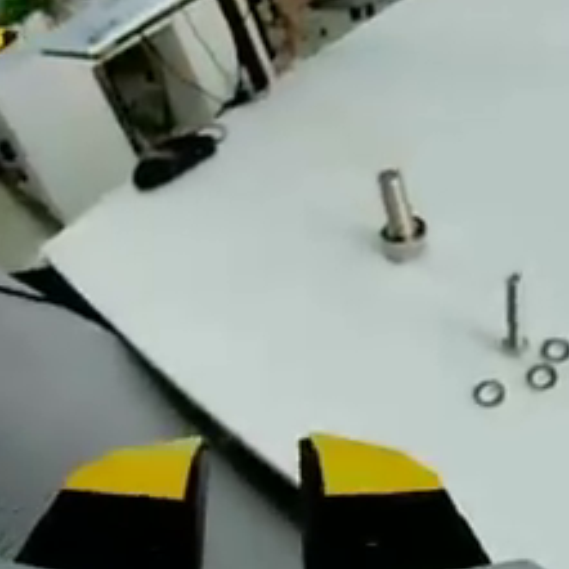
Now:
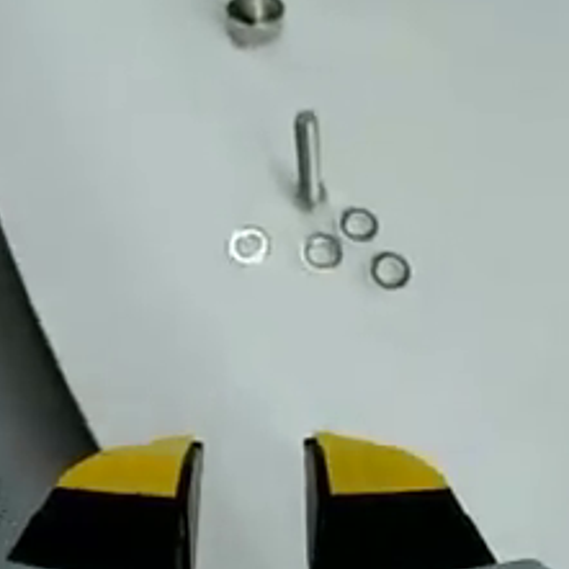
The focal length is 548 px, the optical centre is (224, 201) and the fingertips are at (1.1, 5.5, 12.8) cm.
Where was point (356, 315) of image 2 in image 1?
out of view
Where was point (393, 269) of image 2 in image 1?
out of view
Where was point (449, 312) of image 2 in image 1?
out of view
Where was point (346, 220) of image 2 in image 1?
[546, 350]
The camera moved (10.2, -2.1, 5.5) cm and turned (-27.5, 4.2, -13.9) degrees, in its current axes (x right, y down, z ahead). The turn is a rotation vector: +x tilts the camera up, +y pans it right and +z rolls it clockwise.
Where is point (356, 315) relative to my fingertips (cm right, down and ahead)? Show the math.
Same point in image 1: out of view, so can't triangulate
Estimated depth ≈ 22.8 cm
Right of the camera ≈ 5.7 cm
Down from the camera ≈ 4.9 cm
From the fingertips = (right, down, depth) - fingertips = (5.7, 4.9, 22.8) - (1.1, 5.5, 12.8) = (4.6, -0.6, 10.0) cm
If I closed now, would that point be between the fingertips? no
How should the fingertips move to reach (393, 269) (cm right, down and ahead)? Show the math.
Same point in image 1: out of view, so can't triangulate
Estimated depth ≈ 23.6 cm
Right of the camera ≈ 7.6 cm
Down from the camera ≈ 3.1 cm
From the fingertips = (right, down, depth) - fingertips = (7.6, 3.1, 23.6) - (1.1, 5.5, 12.8) = (6.5, -2.4, 10.8) cm
If I closed now, would that point be between the fingertips? no
